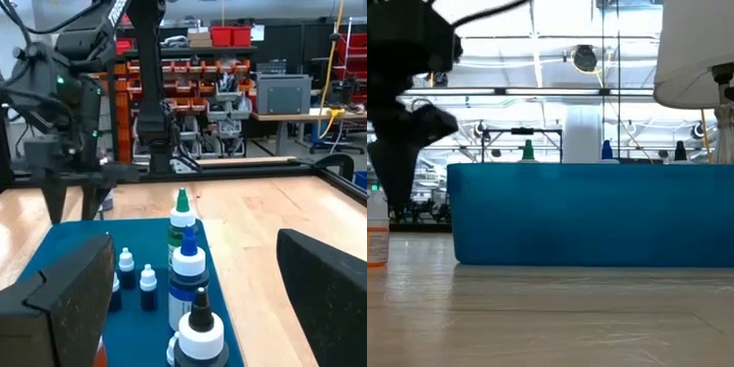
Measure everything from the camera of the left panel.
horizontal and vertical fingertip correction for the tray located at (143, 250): Left by 40 mm, down by 174 mm.
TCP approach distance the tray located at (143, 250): 276 mm.
